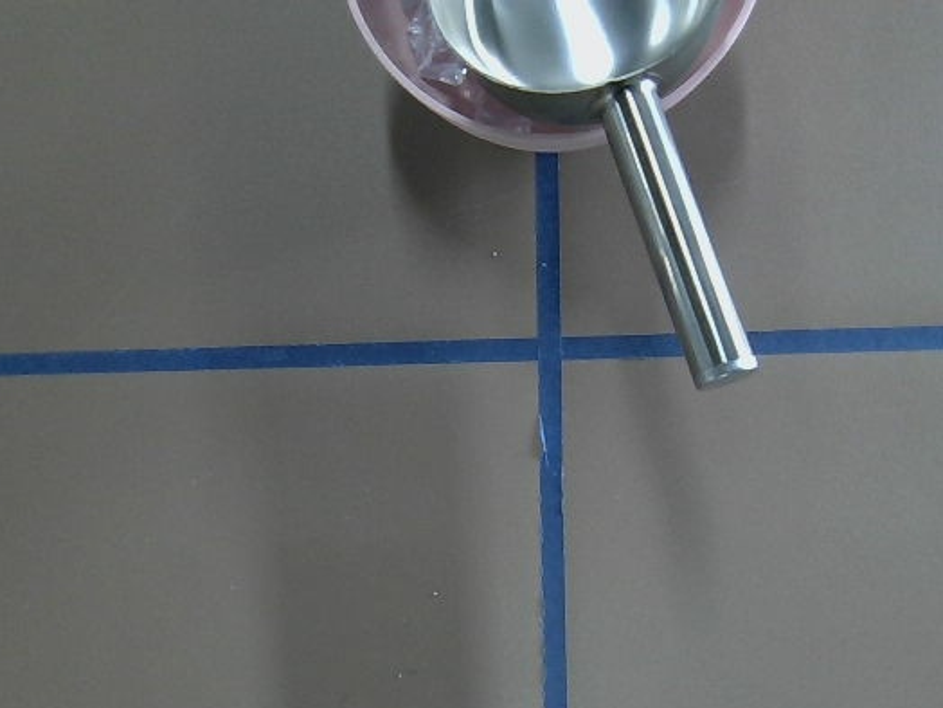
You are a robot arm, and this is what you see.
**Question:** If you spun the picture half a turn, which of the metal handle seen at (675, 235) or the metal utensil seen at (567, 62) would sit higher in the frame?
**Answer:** The metal handle.

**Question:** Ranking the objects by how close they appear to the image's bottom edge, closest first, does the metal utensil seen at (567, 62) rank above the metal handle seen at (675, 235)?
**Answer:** No.

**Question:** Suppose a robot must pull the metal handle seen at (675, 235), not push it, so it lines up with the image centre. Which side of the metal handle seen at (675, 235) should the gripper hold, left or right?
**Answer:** Left.

